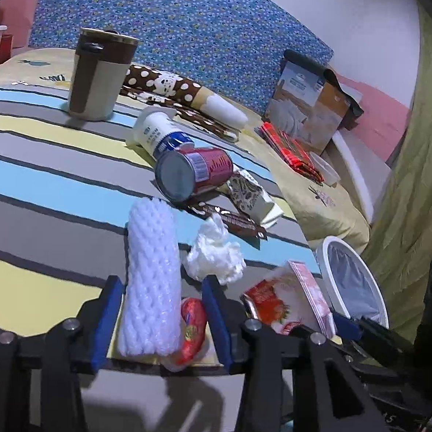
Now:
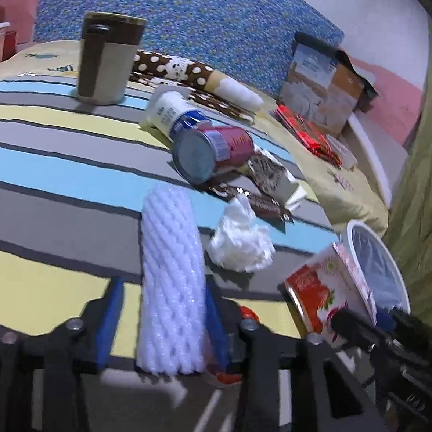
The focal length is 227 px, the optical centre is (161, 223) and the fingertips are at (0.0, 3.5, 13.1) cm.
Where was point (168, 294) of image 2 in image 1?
[149, 302]
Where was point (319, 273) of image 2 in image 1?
[276, 288]
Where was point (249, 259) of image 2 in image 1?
[221, 272]
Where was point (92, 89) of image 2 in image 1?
[83, 106]
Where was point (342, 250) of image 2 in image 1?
[300, 267]
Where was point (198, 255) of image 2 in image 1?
[176, 268]
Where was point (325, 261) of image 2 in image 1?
[283, 277]
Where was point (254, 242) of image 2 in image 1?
[225, 257]
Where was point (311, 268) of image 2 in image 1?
[269, 283]
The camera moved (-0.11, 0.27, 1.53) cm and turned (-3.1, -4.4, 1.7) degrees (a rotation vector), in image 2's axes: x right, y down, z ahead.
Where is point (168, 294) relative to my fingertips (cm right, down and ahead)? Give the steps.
Same point in image 1: (149, 302)
Lens distortion: small
Corrected for the turn = (149, 302) rotated by (3.1, 4.4, -1.7) degrees = (169, 288)
Parallax in y = 288 - 294 = -6 px, too small to triangulate
Estimated depth ~ 9.9 cm
Right of the camera = (x - centre x) * depth / focal length = (168 - 161) * 9.9 / 227 = 0.3 cm
Down from the camera = (y - centre y) * depth / focal length = (294 - 223) * 9.9 / 227 = 3.1 cm
Offset = (right, down, depth) - fingertips = (0.3, 3.1, 9.9) - (0.0, 3.5, 13.1) = (0.3, -0.4, -3.2) cm
Is that point where the fingertips would close? maybe
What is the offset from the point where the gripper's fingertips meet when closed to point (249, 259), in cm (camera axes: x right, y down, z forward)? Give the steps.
Same point in image 1: (221, 272)
Lens distortion: small
Corrected for the turn = (221, 272) rotated by (3.1, 4.4, -1.7) degrees = (241, 258)
Parallax in x = 241 - 249 = -8 px, too small to triangulate
Estimated depth ~ 13.7 cm
Right of the camera ~ 5.6 cm
Down from the camera ~ 2.3 cm
Offset = (right, down, depth) - fingertips = (5.6, 2.3, 13.7) - (0.0, 3.5, 13.1) = (5.6, -1.2, 0.6) cm
Is that point where the fingertips would close? no
